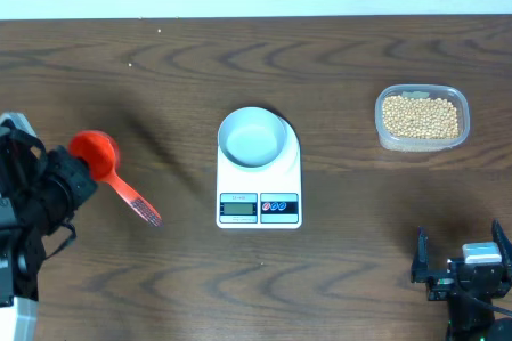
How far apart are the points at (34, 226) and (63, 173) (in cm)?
11.4
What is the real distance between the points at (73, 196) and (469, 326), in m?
0.520
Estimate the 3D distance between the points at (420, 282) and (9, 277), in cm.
54.8
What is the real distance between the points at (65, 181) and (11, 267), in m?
0.175
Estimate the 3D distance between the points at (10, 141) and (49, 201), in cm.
8.8
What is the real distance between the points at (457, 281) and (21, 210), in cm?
54.5
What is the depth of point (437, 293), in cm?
71.4
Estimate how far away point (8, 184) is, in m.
0.494
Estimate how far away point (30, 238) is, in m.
0.474
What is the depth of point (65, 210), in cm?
59.5
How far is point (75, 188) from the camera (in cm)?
59.6
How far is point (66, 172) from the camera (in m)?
0.589
